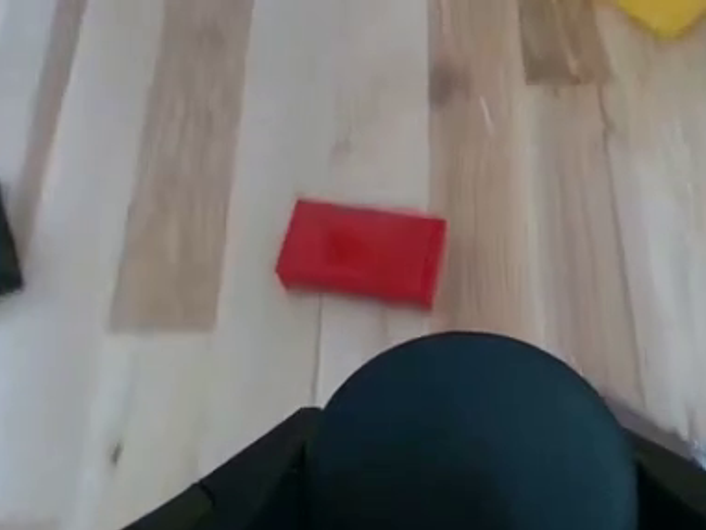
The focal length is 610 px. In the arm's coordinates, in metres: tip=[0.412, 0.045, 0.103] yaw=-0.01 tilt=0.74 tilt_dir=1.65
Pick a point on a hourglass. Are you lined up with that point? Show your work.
Hourglass: at (469, 467)
Spot straight below the gripper: (450, 434)
Offset right in the image ≈ 0.002 m
Offset up in the image ≈ -0.011 m
Image right, in the arm's axes = (cos(yaw), sin(yaw)) = (cos(-0.01), sin(-0.01)) = (1.000, -0.010)
Image up, in the arm's axes = (-sin(yaw), cos(yaw)) = (0.010, 1.000)
Move = offset right × image right + offset up × image up = 0.002 × (1.000, -0.010) + (-0.011) × (0.010, 1.000) = (0.002, -0.011) m
New position = tip + move = (0.412, 0.045) + (0.002, -0.011) = (0.414, 0.034) m
Distance to move = √(0.002² + (-0.011)²) = 0.011 m
Lined up (within 0.02 m)? 0.011 < 0.02, so yes
